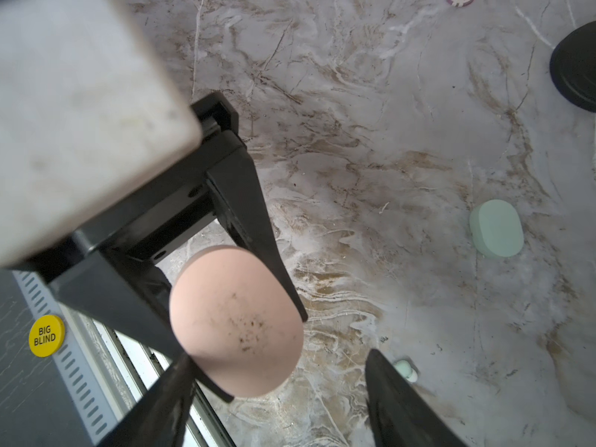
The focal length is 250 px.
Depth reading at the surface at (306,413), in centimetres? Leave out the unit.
28.5
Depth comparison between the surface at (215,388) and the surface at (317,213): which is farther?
surface at (317,213)
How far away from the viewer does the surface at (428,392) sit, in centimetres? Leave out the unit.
28.2
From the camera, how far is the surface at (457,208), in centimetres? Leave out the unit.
31.7
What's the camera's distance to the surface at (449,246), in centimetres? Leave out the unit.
30.9
